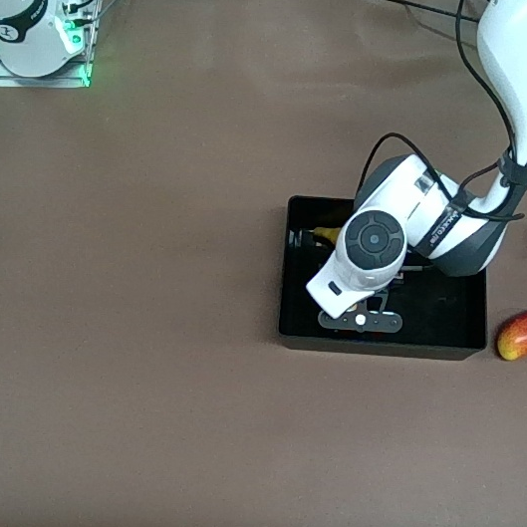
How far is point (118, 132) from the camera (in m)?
1.226
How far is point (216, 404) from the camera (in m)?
1.058
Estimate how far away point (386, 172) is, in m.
0.799
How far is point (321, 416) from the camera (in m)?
1.056
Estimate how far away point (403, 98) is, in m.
1.248
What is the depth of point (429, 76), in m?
1.265
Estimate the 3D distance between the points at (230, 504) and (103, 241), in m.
0.509
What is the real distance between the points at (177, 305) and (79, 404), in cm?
22.9
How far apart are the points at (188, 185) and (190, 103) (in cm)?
18.1
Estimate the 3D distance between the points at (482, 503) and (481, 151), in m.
0.631
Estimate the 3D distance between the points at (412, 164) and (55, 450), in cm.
70.5
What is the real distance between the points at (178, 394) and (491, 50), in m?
0.687
